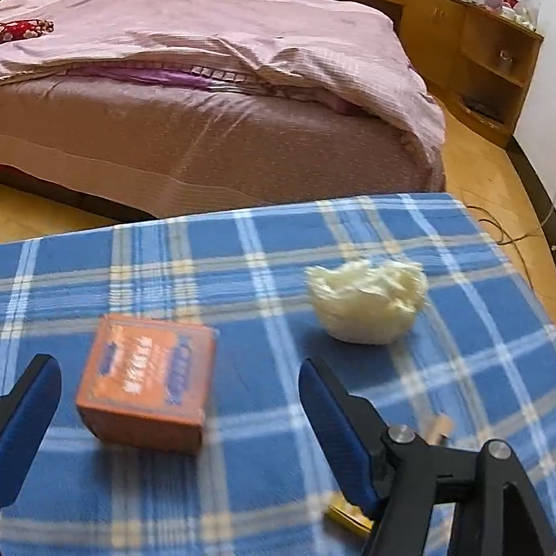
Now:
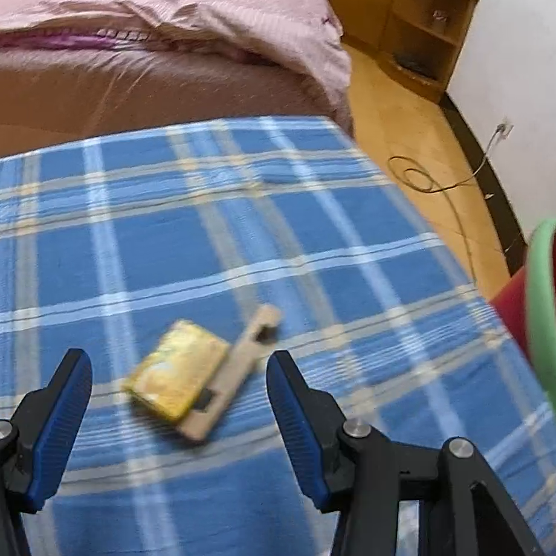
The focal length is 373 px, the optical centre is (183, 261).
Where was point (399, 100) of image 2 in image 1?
[468, 144]
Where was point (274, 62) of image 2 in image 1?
[374, 115]
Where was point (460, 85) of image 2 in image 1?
[527, 129]
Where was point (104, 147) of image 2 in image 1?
[258, 221]
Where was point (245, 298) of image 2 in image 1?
[419, 404]
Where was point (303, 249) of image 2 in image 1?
[459, 350]
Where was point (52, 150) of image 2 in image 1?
[199, 220]
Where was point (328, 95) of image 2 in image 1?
[426, 152]
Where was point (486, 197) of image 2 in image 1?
[552, 249]
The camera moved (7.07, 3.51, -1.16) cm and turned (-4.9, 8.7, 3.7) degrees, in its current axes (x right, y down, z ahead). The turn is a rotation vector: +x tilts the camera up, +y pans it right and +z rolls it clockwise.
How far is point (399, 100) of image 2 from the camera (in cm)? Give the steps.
In image 1: (468, 144)
Lens distortion: too large to triangulate
Estimated depth ~ 171.9 cm
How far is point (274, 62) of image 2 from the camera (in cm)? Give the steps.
In image 1: (374, 115)
Lens distortion: too large to triangulate
Estimated depth ~ 61.6 cm
